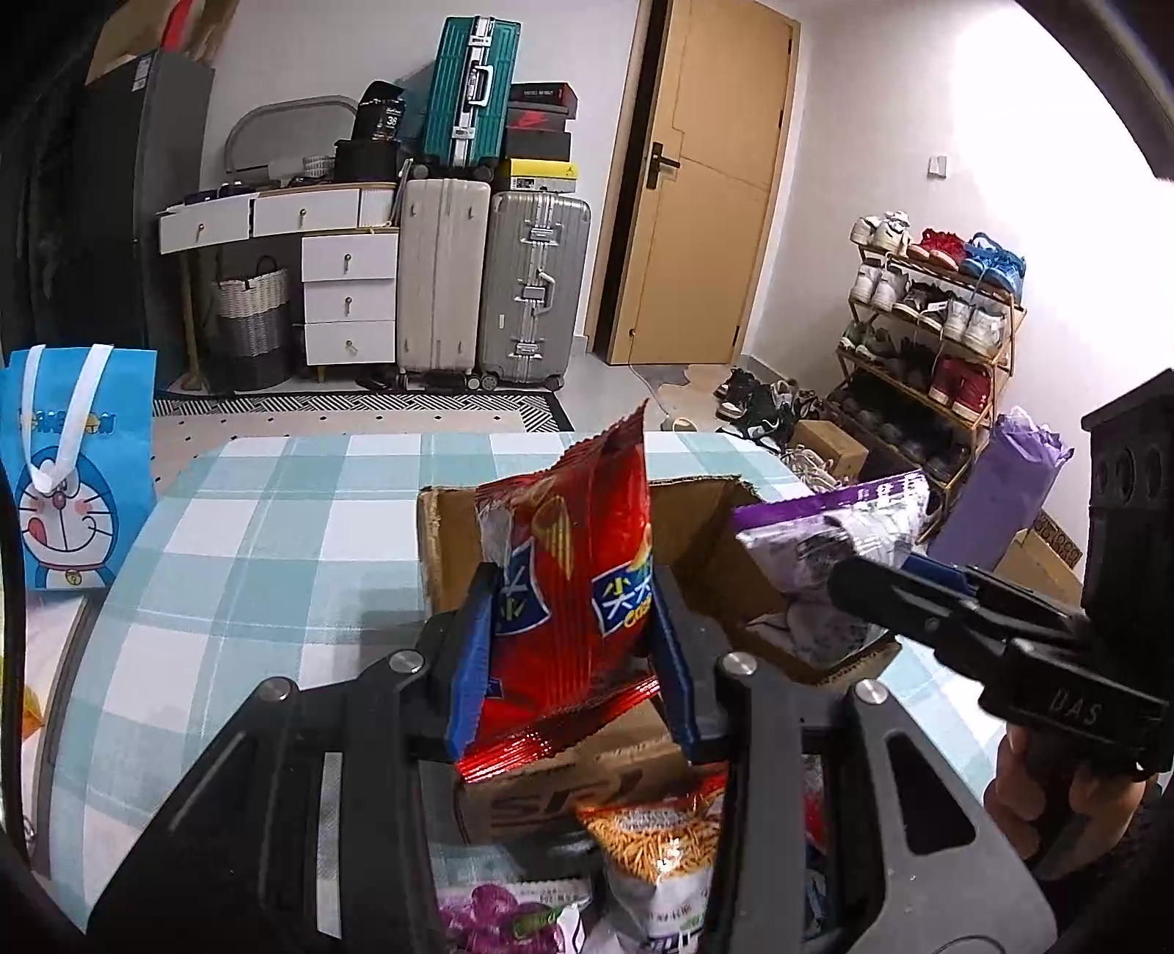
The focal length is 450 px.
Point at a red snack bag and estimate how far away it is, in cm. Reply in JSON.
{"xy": [569, 531], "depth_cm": 9.7}
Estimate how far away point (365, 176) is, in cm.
160.0
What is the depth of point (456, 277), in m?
1.962
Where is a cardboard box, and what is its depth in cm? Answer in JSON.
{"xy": [845, 455], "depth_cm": 188.0}
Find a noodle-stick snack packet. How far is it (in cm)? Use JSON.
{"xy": [662, 846], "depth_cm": 12.4}
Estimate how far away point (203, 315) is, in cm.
171.1
